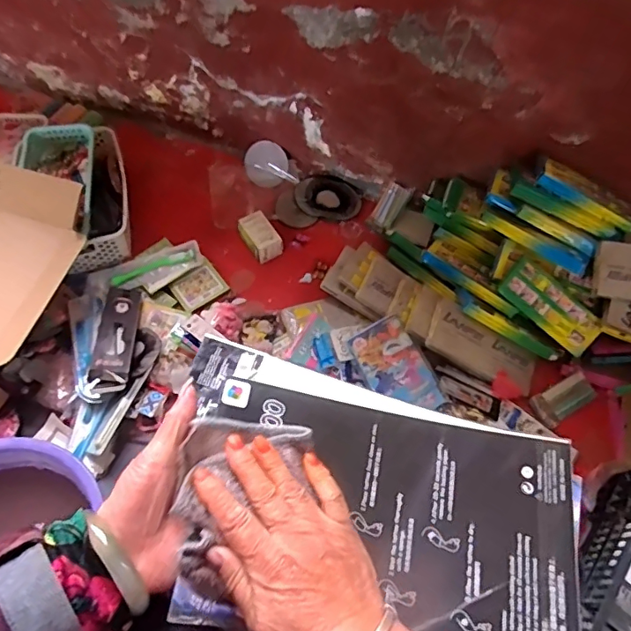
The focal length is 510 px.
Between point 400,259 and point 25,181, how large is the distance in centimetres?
69.0

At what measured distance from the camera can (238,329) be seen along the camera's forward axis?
35.64 inches

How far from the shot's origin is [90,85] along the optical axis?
1115 millimetres

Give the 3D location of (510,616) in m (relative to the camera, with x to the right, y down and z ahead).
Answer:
(0.132, 0.203, 0.346)

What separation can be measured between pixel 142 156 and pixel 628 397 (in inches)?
40.81

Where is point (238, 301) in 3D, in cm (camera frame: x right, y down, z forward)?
(-14.4, -2.5, 95.6)

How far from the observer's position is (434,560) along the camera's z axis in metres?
0.369

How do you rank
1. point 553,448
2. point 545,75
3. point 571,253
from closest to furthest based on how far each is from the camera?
point 553,448, point 545,75, point 571,253

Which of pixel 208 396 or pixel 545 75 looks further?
pixel 545 75

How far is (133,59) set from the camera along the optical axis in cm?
100.1

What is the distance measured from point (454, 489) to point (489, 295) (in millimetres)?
540

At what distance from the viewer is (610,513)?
731 mm

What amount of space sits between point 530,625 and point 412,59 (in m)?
0.751

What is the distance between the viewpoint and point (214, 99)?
1012mm

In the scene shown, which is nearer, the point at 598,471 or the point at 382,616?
the point at 382,616

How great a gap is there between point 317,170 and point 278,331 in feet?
1.228

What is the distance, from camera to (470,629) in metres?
0.346

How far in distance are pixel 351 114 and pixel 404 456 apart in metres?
0.735

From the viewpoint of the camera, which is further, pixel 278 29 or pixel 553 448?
pixel 278 29

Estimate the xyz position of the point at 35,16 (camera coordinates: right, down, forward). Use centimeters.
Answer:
(-52.5, -56.2, 96.3)

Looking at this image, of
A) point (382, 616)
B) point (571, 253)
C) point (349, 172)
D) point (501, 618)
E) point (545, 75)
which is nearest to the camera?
point (382, 616)

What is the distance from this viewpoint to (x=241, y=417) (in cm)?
38.1

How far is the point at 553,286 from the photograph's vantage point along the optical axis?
838mm
